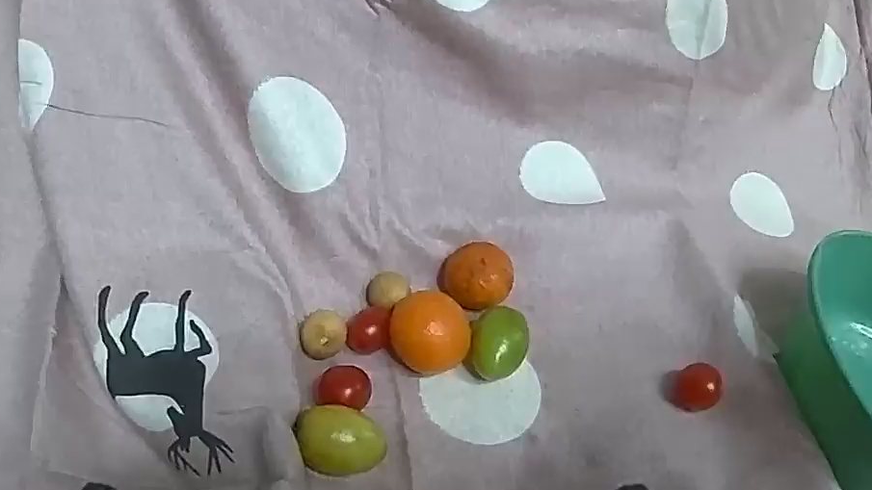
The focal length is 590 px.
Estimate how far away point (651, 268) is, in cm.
35.8
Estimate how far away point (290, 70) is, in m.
0.335
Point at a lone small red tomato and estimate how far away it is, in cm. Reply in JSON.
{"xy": [694, 385], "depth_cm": 29.7}
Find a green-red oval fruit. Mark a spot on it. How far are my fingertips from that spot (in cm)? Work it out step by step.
Where the fingertips would meet: at (369, 478), depth ≈ 13.1 cm
Green-red oval fruit: at (498, 344), depth ≈ 31.5 cm
Ahead = object depth - fingertip depth = 31.5 - 13.1 = 18.4 cm
Right of the fingertips ≈ 7.0 cm
Down from the fingertips ≈ -2.4 cm
Straight-line distance = sqrt(ahead^2 + right^2 + down^2) = sqrt(18.4^2 + 7.0^2 + (-2.4)^2) = 19.8 cm
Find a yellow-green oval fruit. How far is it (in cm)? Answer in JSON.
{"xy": [339, 440], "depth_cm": 27.7}
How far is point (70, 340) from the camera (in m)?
0.289
